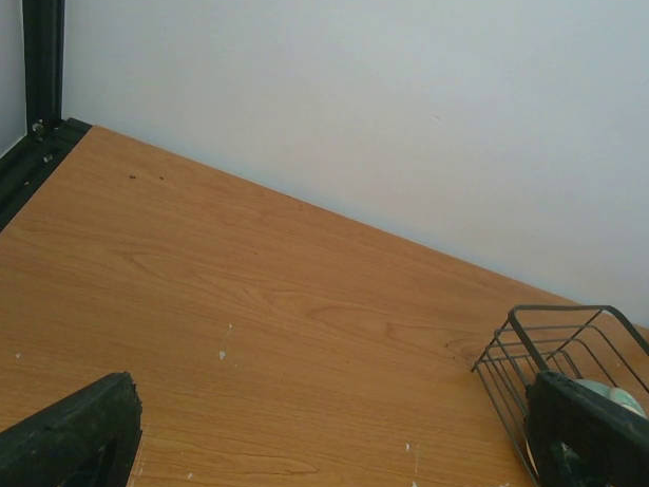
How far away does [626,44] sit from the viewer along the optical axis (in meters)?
0.492

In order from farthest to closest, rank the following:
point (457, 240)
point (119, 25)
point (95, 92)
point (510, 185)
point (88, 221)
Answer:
1. point (457, 240)
2. point (510, 185)
3. point (95, 92)
4. point (119, 25)
5. point (88, 221)

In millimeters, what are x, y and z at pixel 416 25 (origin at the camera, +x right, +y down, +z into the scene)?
(106, -251, 475)

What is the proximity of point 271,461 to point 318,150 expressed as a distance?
1.293ft

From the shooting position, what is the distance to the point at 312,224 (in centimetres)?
59.7

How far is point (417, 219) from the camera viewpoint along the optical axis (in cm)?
66.5

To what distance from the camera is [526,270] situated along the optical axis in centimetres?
74.7

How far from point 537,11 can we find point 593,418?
531 mm

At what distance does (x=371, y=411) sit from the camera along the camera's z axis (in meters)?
0.422

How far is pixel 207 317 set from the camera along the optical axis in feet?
1.358

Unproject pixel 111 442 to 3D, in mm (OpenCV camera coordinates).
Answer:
(-43, 40, 83)

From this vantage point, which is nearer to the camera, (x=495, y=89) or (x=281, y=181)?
(x=495, y=89)

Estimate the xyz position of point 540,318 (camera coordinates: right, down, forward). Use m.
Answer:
(0.369, 0.128, 0.696)

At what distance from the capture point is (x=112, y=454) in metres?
0.083

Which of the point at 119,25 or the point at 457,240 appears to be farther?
the point at 457,240

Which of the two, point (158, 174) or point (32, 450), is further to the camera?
point (158, 174)

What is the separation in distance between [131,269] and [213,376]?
0.138m

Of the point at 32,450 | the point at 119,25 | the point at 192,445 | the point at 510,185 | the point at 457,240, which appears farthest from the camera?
the point at 457,240

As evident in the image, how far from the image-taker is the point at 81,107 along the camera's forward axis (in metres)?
0.537

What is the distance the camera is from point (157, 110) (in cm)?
54.0

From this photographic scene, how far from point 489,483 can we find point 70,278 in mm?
463

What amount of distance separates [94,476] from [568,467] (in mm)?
93

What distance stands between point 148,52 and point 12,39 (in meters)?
0.136
